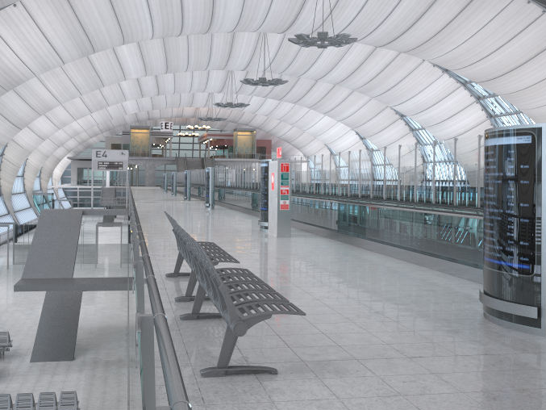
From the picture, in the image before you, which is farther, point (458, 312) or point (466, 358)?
point (458, 312)

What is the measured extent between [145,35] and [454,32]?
2069 centimetres

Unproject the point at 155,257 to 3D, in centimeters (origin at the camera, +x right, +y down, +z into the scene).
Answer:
(-203, 89, 1238)

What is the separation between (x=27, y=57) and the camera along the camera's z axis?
4324 cm

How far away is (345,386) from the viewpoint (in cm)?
477

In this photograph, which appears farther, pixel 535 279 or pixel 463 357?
pixel 535 279

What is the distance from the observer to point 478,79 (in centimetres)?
5331

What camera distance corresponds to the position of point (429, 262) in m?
11.2

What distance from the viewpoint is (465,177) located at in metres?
13.5

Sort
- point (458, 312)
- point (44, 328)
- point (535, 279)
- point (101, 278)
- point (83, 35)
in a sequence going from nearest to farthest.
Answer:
point (535, 279) → point (458, 312) → point (101, 278) → point (44, 328) → point (83, 35)

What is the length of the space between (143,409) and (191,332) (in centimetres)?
551

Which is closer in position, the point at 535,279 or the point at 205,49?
the point at 535,279

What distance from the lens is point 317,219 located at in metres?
18.2

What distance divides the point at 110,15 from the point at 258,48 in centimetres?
2186

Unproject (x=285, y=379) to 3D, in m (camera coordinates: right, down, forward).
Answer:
(0.08, 1.18, 4.92)

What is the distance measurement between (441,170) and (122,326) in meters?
19.9

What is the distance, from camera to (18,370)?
23.6 metres

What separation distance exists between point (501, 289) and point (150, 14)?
132 ft

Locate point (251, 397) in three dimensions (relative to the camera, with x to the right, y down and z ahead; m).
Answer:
(-0.14, 1.19, 4.51)

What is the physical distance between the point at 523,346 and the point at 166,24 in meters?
42.7

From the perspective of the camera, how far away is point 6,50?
1642 inches

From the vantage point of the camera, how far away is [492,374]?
16.8 feet

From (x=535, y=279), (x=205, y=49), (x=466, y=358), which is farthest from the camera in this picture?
(x=205, y=49)
